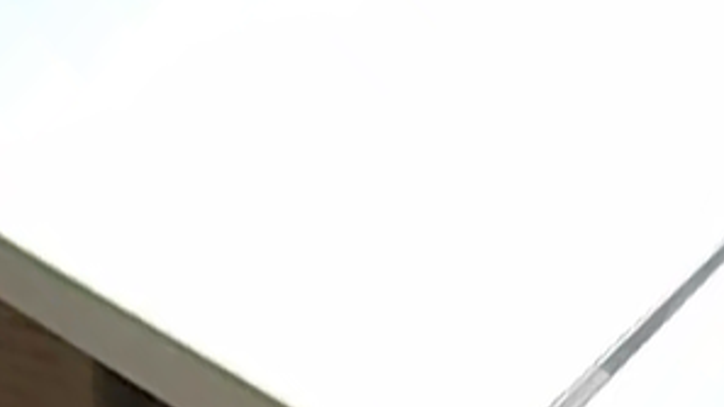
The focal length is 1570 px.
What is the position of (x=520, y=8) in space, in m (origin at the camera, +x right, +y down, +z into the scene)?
(0.086, -0.106, 0.854)

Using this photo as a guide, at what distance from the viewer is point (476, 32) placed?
2.864 feet

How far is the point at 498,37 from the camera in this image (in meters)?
0.87

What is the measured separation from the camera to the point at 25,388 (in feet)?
2.26

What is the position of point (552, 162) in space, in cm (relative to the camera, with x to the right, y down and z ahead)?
(10.9, -2.4, 90.7)

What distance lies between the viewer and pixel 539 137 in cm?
90.5

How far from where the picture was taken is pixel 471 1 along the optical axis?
0.86m

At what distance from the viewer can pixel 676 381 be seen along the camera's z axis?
1.332 ft

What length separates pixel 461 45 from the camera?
0.88 meters

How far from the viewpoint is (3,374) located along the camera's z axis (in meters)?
0.69

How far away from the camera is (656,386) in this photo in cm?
40.5
